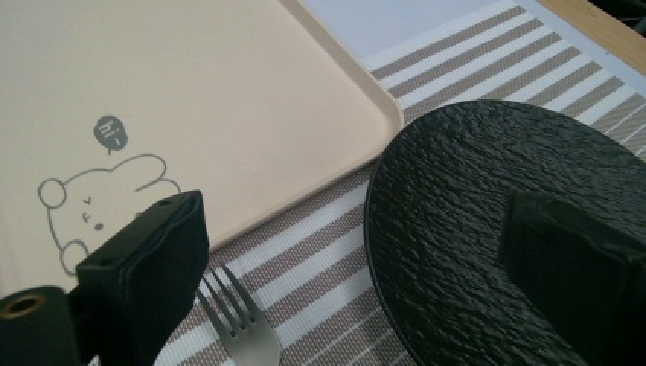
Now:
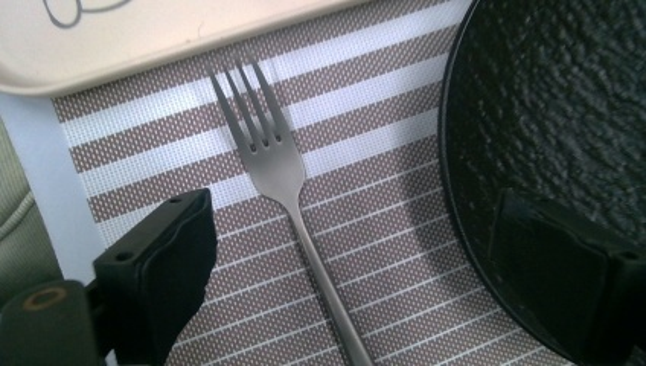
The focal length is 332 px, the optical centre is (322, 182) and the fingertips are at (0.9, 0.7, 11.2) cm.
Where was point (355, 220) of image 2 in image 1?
out of view
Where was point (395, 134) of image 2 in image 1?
[346, 291]
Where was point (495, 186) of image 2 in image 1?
[435, 312]
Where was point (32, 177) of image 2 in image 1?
out of view
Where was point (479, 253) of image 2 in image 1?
out of view
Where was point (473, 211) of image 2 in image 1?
[422, 338]
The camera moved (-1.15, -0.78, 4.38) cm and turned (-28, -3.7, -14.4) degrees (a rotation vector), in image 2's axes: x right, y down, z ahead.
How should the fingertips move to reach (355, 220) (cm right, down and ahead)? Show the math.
In image 1: out of view, so can't triangulate
Depth ~ 15.2 cm
Right of the camera = (x - centre x) * depth / focal length = (355 - 322) * 15.2 / 332 = 1.5 cm
Down from the camera = (y - centre y) * depth / focal length = (220 - 182) * 15.2 / 332 = 1.7 cm
From the fingertips = (right, down, depth) - fingertips = (1.5, 1.7, 15.2) - (0.9, 0.7, 11.2) = (0.6, 1.0, 4.0) cm
Between the fingers? no
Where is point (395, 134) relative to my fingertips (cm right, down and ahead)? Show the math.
In image 1: (346, 291)
Lens distortion: small
Without the rotation = (346, 291) rotated by (28, 3.7, 14.4) degrees = (360, 131)
Shift in x = 360 - 395 = -35 px
Pixels from centre = 360 - 322 = 38 px
Depth = (focal length * move right - pixels from centre * move ahead) / shift = (332 * (-1.15) - 38 * 4.38) / (-35) = (-381.8 - 166.44) / (-35) = -548.24 / (-35) = 15.7 cm
Right of the camera = (x - centre x) * depth / focal length = (395 - 322) * 15.7 / 332 = 3.5 cm
Down from the camera = (y - centre y) * depth / focal length = (134 - 182) * 15.7 / 332 = -2.3 cm
From the fingertips = (right, down, depth) - fingertips = (3.5, -2.3, 15.7) - (0.9, 0.7, 11.2) = (2.6, -3.0, 4.5) cm
Between the fingers? no
